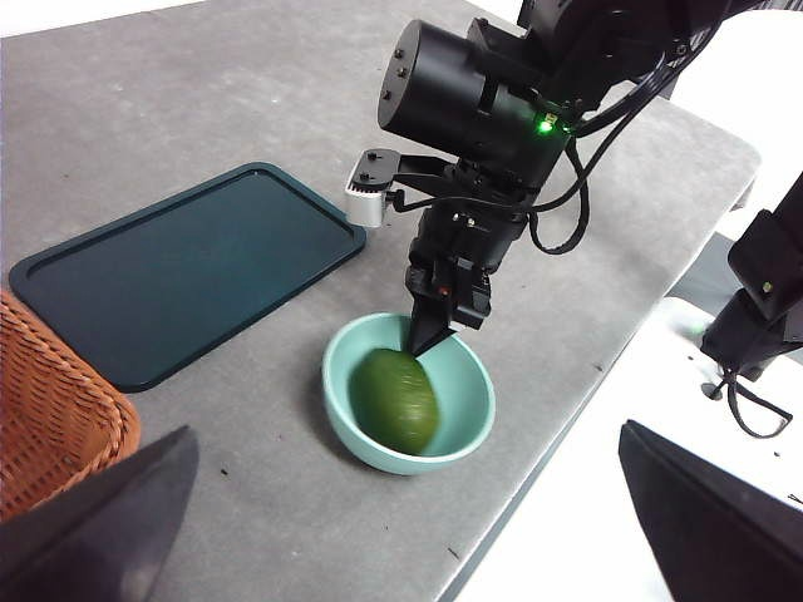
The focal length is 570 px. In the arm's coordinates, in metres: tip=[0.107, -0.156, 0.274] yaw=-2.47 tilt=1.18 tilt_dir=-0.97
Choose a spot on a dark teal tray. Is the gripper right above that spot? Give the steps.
Dark teal tray: at (143, 294)
Going straight down, the gripper lands: below the image
Offset right in the image ≈ -0.183 m
Offset up in the image ≈ 0.272 m
Image right, in the arm's axes = (cos(yaw), sin(yaw)) = (cos(-2.47), sin(-2.47)) = (-0.783, -0.622)
Image up, in the arm's axes = (-sin(yaw), cos(yaw)) = (0.622, -0.783)
Move = offset right × image right + offset up × image up = -0.183 × (-0.783, -0.622) + 0.272 × (0.622, -0.783) = (0.312, -0.099) m
Goal = tip + move = (0.107, -0.156) + (0.312, -0.099) = (0.419, -0.255) m
Distance to move = √(0.312² + (-0.099)²) = 0.327 m
Lined up (within 0.02 m)? 0.327 ≥ 0.02, so no
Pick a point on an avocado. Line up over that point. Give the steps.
Avocado: at (394, 404)
Going straight down, the gripper lands: below the image
Offset right in the image ≈ 0.020 m
Offset up in the image ≈ 0.162 m
Image right, in the arm's axes = (cos(yaw), sin(yaw)) = (cos(-2.47), sin(-2.47)) = (-0.783, -0.622)
Image up, in the arm's axes = (-sin(yaw), cos(yaw)) = (0.622, -0.783)
Move = offset right × image right + offset up × image up = 0.020 × (-0.783, -0.622) + 0.162 × (0.622, -0.783) = (0.085, -0.139) m
Goal = tip + move = (0.107, -0.156) + (0.085, -0.139) = (0.192, -0.295) m
Distance to move = √(0.085² + (-0.139)²) = 0.163 m
Lined up already (within 0.02 m)? 0.163 ≥ 0.02, so no
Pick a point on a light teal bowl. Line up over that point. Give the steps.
Light teal bowl: at (458, 376)
Going straight down, the gripper lands: below the image
Offset right in the image ≈ 0.067 m
Offset up in the image ≈ 0.197 m
Image right, in the arm's axes = (cos(yaw), sin(yaw)) = (cos(-2.47), sin(-2.47)) = (-0.783, -0.622)
Image up, in the arm's axes = (-sin(yaw), cos(yaw)) = (0.622, -0.783)
Move = offset right × image right + offset up × image up = 0.067 × (-0.783, -0.622) + 0.197 × (0.622, -0.783) = (0.070, -0.196) m
Goal = tip + move = (0.107, -0.156) + (0.070, -0.196) = (0.177, -0.352) m
Distance to move = √(0.070² + (-0.196)²) = 0.208 m
Lined up already (within 0.02 m)? 0.208 ≥ 0.02, so no
